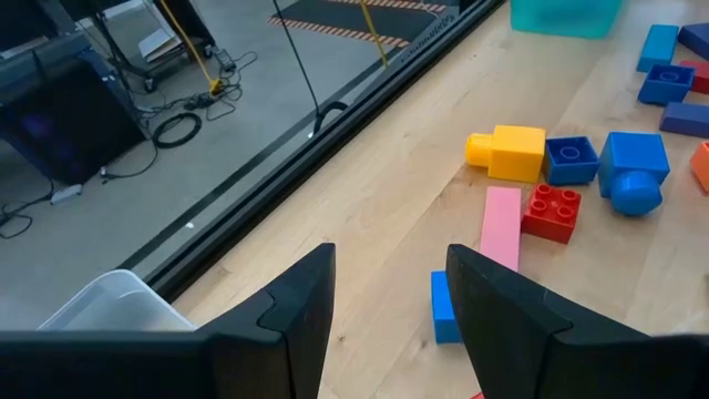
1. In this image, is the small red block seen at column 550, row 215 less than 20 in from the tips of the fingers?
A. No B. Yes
B
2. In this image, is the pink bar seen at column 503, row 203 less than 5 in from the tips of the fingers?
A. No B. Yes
A
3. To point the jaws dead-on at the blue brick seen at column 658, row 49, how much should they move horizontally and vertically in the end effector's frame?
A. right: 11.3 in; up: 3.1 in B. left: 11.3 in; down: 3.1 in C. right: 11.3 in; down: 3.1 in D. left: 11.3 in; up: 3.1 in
A
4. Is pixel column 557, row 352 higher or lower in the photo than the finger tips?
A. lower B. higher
A
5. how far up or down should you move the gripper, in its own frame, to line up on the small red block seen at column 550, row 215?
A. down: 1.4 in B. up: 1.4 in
A
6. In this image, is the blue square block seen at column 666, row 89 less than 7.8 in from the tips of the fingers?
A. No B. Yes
A
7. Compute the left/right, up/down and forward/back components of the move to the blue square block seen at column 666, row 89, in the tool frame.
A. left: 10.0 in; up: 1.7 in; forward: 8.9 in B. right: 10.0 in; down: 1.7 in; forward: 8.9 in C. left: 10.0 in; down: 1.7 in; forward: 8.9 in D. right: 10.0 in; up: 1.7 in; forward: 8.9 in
D
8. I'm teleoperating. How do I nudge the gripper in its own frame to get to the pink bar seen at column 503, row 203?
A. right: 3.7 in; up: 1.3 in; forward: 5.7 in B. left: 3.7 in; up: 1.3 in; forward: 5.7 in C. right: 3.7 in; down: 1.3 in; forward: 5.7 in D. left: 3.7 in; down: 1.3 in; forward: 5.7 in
C
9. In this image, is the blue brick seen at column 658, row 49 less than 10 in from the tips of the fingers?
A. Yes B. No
B
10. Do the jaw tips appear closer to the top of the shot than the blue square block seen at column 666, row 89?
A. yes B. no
B
